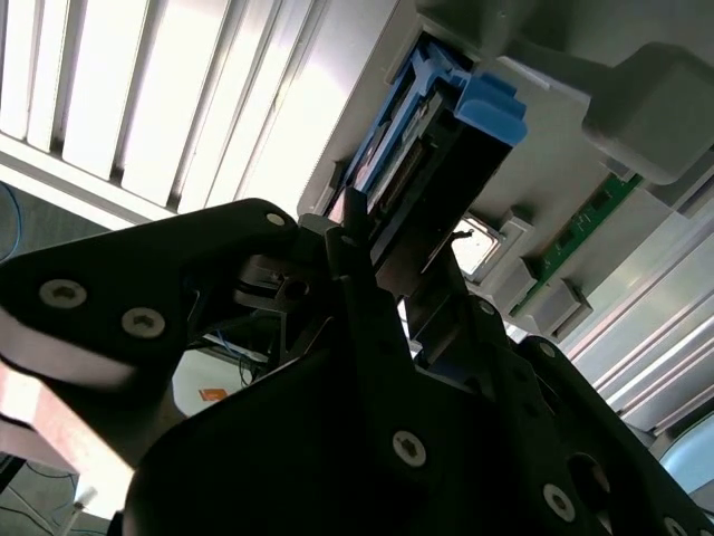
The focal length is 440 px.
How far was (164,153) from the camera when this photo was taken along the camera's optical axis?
28.1cm

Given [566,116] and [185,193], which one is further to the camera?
[185,193]

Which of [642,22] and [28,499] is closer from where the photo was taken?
[642,22]

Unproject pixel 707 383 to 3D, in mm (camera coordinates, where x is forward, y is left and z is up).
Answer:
(351, -283, -95)

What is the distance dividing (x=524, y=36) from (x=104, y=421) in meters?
0.250

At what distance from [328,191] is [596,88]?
0.163 metres

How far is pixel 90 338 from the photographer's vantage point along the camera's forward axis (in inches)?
2.45

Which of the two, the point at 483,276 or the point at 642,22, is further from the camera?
the point at 483,276

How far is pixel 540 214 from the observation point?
0.907ft

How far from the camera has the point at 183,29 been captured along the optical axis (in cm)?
24.1

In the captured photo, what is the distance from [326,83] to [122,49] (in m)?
0.118

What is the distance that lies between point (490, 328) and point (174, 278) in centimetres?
7.7

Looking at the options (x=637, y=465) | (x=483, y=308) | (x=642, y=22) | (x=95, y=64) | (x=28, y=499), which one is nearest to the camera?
(x=637, y=465)

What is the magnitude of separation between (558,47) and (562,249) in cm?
11.4

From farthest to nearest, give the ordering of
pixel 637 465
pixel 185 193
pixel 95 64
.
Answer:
pixel 185 193
pixel 95 64
pixel 637 465

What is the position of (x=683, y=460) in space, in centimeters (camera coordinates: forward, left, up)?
(34.3, -25.8, -15.3)

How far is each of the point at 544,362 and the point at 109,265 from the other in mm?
102

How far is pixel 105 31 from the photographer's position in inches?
9.63

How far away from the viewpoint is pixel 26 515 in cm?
215.2

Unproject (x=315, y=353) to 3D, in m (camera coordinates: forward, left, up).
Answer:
(0.087, 0.008, -0.017)

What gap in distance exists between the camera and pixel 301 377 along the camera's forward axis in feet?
0.258

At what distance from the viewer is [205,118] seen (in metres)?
0.268

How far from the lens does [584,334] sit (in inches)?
13.07
